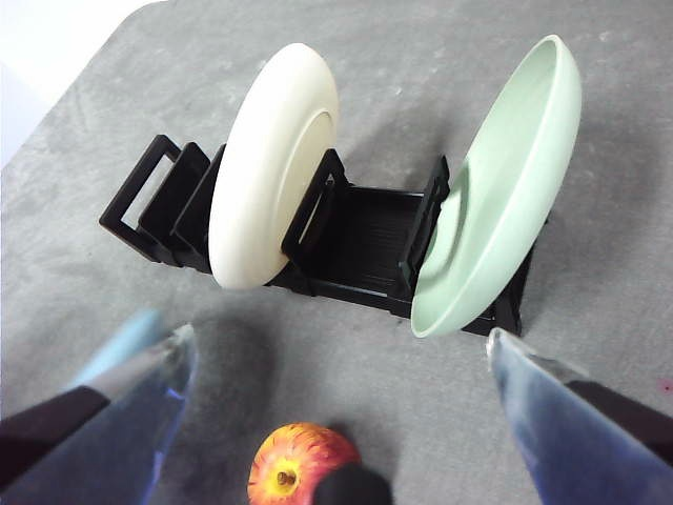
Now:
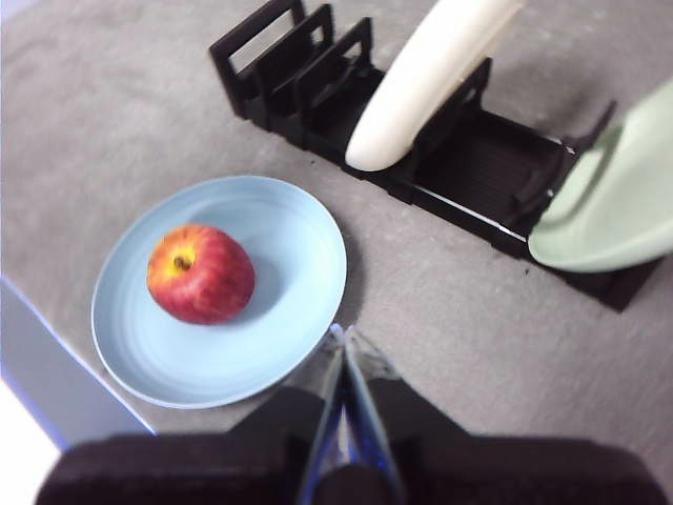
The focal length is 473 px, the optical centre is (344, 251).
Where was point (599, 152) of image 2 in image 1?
[457, 193]
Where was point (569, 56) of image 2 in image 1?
[421, 103]
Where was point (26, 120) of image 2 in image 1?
out of view
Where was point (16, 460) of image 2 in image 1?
out of view
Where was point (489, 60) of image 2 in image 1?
[331, 149]
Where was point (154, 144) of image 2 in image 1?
[87, 314]
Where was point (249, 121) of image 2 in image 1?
[163, 263]
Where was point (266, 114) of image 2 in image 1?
[171, 253]
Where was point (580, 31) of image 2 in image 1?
[426, 75]
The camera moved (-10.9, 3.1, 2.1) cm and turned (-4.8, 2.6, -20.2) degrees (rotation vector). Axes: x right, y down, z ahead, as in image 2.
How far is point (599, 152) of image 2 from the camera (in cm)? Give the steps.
Same point in image 1: (457, 193)
Lens distortion: small
Without the rotation = (457, 193) rotated by (4.8, -2.6, 20.2) degrees = (456, 193)
Disparity in x = 456 - 599 = -143 px
Pixels from centre = 456 - 344 = 112 px
Depth = (focal length * move right - pixels from centre * move ahead) / disparity = (473 * (-10.9) - 112 * 2.1) / (-143) = (-5155.7 - 235.2) / (-143) = -5390.9 / (-143) = 37.7 cm
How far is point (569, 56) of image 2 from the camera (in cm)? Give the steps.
Same point in image 1: (421, 103)
Lens distortion: small
Without the rotation = (421, 103) rotated by (4.8, -2.6, 20.2) degrees = (455, 94)
Disparity in x = 455 - 569 = -114 px
Pixels from centre = 455 - 344 = 111 px
Depth = (focal length * move right - pixels from centre * move ahead) / disparity = (473 * (-10.9) - 111 * 2.1) / (-114) = (-5155.7 - 233.1) / (-114) = -5388.8 / (-114) = 47.3 cm
